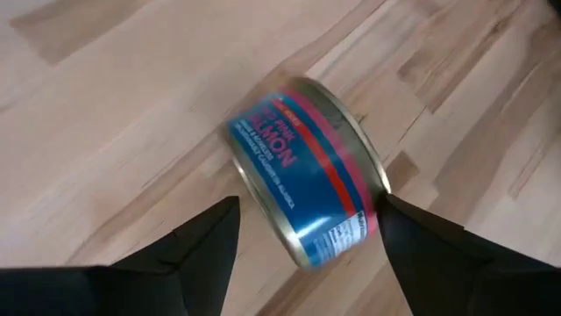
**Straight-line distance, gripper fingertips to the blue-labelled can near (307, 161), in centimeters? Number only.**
2

